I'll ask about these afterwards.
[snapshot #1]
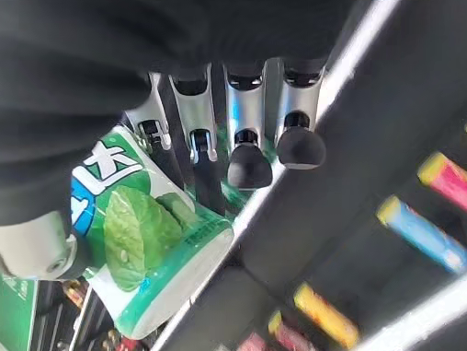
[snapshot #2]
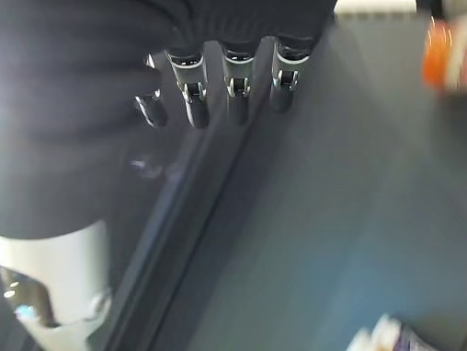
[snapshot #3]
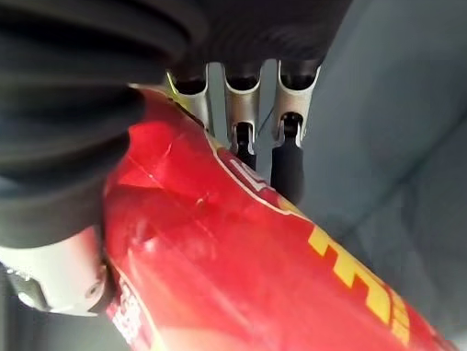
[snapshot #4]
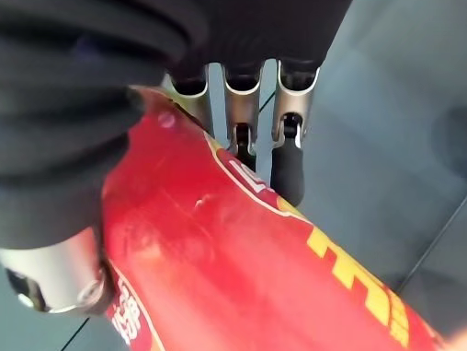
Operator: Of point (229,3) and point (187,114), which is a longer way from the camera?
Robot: Point (187,114).
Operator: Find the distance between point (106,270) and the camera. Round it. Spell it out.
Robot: Three inches.
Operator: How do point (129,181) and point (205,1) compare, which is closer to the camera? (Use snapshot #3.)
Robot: Point (205,1).
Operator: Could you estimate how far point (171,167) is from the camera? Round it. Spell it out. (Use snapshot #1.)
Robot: Six inches.
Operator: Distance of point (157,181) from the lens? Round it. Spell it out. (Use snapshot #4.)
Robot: Three inches.
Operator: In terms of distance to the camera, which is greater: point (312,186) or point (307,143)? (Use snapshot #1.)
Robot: Point (312,186).
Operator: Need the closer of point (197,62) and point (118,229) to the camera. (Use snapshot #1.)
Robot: Point (197,62).
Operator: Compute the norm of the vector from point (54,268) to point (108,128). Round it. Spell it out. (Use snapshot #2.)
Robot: Three inches.
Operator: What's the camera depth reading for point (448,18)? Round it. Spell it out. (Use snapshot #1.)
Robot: Twenty-five inches.
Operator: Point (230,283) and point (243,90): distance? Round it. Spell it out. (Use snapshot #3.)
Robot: Three inches.
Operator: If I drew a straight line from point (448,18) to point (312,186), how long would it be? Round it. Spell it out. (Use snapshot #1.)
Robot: Twenty-one inches.
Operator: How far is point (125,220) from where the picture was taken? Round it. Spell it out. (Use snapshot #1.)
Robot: Four inches.
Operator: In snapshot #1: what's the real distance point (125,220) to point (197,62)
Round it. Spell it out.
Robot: Three inches.
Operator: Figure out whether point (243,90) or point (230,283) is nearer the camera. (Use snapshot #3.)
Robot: Point (230,283).
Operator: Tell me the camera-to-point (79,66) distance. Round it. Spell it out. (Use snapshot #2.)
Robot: Two inches.
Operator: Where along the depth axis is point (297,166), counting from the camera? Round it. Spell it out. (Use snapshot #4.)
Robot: Five inches.
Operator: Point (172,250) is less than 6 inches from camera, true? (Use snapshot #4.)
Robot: Yep.
